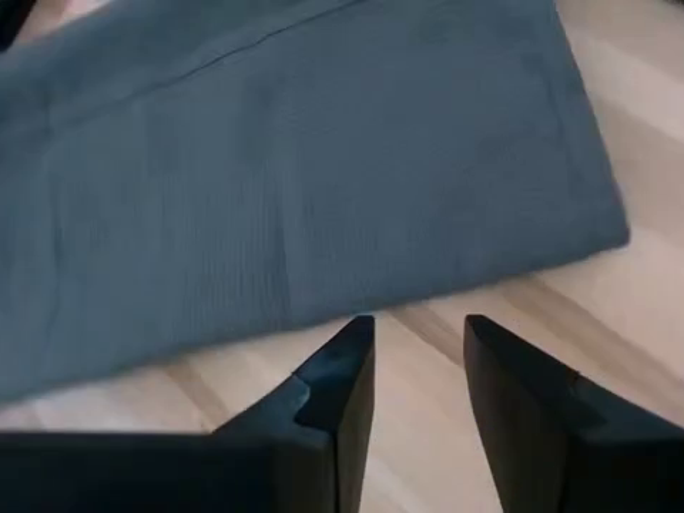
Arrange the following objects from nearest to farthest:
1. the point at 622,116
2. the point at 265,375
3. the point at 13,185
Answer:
1. the point at 622,116
2. the point at 265,375
3. the point at 13,185

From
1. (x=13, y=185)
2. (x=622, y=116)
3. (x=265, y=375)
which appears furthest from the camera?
(x=13, y=185)

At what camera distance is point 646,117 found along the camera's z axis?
0.203m

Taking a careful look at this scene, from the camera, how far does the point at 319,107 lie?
259mm

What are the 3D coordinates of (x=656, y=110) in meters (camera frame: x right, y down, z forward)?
(0.146, -0.068, 0.202)

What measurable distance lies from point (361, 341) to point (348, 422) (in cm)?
2.2

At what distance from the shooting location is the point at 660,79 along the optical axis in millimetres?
202

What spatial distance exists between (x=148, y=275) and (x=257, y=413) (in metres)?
0.260

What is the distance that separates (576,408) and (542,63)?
8.02 inches

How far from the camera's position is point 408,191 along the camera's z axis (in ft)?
0.770

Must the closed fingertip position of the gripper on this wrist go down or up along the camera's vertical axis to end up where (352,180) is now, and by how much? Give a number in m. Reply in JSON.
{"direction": "up", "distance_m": 0.059}

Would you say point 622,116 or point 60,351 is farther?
point 60,351

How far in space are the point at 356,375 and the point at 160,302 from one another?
0.248 m

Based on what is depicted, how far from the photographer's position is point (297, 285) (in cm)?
25.5

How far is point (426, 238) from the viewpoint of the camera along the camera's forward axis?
0.230 meters

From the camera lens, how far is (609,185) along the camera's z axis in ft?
0.655

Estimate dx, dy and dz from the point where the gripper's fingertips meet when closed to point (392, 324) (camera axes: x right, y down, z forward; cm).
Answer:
(0.7, 1.7, 13.2)

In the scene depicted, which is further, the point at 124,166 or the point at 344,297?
the point at 124,166

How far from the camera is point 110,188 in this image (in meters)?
0.317

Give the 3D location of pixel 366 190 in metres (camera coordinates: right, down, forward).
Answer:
(0.014, -0.035, 0.244)

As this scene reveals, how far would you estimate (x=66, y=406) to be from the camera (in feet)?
1.051

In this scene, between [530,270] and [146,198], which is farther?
[146,198]

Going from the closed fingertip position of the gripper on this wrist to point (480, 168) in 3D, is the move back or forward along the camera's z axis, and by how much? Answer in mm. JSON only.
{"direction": "forward", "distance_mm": 113}

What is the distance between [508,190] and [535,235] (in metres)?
0.025

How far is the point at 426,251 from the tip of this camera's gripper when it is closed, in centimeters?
12.5

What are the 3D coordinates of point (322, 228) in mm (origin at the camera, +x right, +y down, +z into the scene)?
(-10, -15, 251)

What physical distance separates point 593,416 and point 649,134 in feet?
0.647
